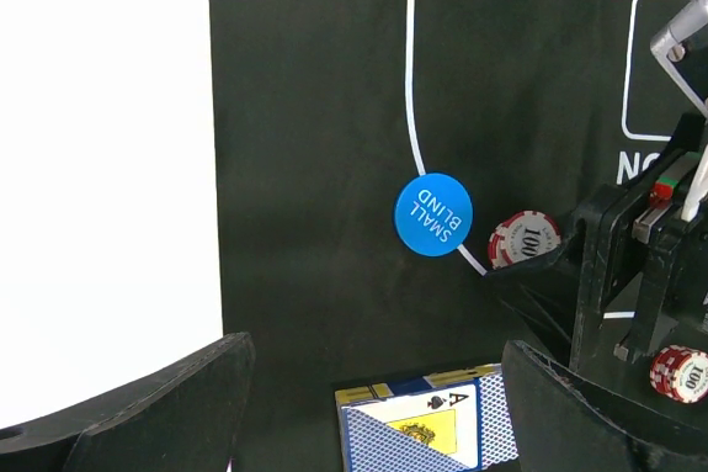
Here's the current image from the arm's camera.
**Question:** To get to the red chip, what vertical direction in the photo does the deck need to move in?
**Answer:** Up

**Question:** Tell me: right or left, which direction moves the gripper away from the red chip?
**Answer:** Left

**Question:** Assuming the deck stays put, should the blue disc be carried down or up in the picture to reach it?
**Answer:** Down

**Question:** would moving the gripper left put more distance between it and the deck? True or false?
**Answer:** True

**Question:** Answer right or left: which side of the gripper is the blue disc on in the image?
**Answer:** Right

